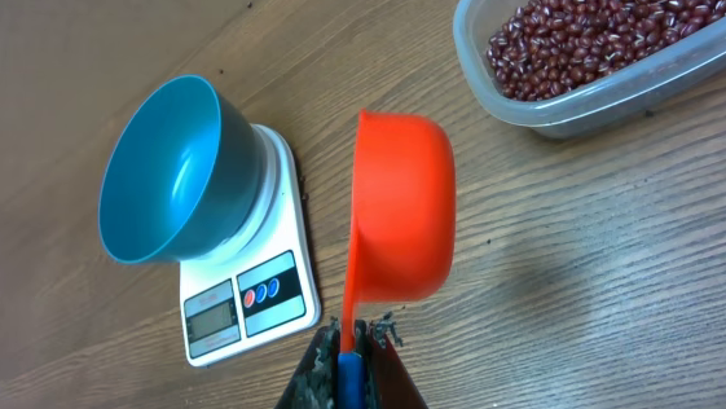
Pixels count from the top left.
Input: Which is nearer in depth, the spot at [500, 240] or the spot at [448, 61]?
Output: spot at [500, 240]
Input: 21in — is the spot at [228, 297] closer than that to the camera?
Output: yes
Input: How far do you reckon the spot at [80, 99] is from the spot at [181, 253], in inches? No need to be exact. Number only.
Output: 19
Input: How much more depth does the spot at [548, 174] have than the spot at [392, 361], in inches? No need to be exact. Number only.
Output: 8
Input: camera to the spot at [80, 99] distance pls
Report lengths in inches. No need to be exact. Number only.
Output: 25
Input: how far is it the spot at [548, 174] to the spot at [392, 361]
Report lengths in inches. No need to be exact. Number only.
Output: 9
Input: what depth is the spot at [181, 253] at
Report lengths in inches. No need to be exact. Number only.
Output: 13
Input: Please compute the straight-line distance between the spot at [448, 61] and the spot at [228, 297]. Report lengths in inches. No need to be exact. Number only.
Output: 11
